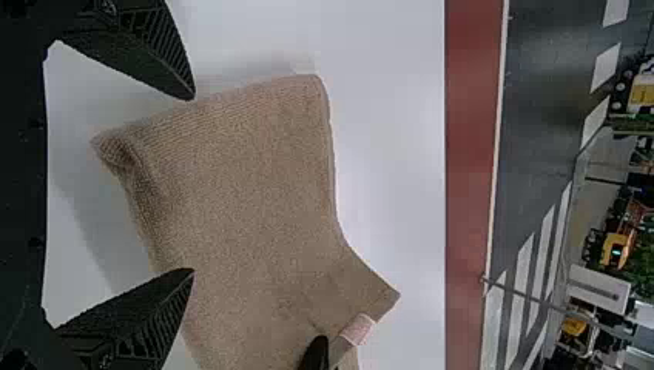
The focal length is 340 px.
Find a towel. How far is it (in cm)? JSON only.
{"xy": [221, 165], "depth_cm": 23.6}
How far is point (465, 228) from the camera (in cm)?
277.0
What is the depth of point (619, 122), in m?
6.47
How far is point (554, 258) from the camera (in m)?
5.42
